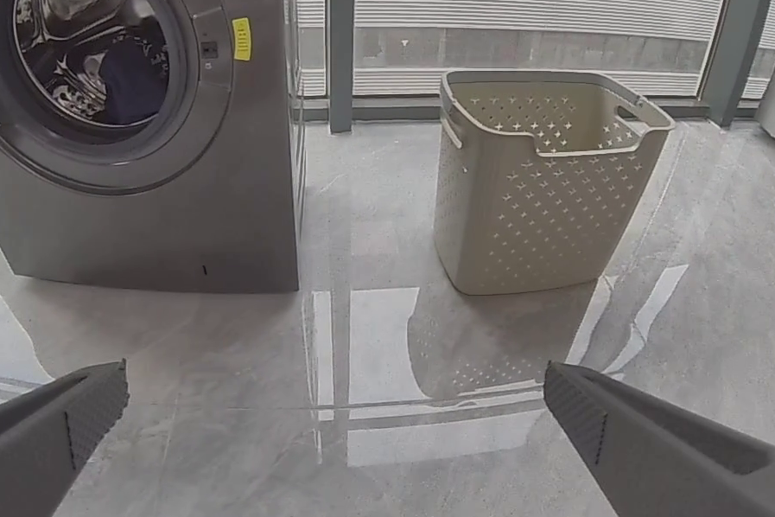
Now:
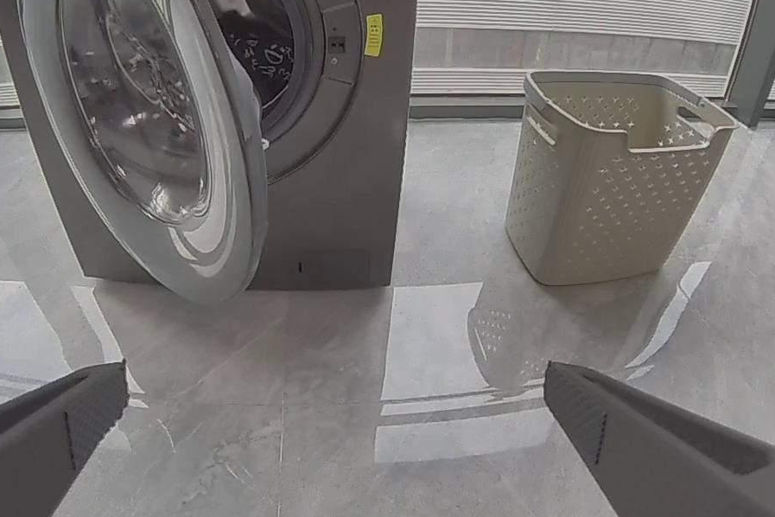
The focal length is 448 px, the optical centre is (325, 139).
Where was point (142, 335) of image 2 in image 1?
[58, 332]
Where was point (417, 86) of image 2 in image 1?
[366, 87]
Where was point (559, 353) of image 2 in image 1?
[475, 365]
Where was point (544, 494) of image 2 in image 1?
[428, 516]
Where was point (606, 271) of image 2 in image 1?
[532, 280]
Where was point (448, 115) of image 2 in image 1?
[397, 116]
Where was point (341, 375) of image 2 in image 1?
[236, 379]
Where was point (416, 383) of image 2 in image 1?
[310, 391]
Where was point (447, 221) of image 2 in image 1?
[374, 225]
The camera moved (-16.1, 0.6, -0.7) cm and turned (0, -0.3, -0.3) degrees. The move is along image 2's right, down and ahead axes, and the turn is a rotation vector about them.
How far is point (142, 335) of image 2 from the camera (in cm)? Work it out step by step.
Match in image 1: (58, 332)
Lens distortion: too large to triangulate
Depth by eye ~ 69.9 cm
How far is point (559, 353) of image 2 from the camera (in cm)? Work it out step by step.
Match in image 1: (475, 365)
Lens distortion: too large to triangulate
Depth by eye ~ 65.7 cm
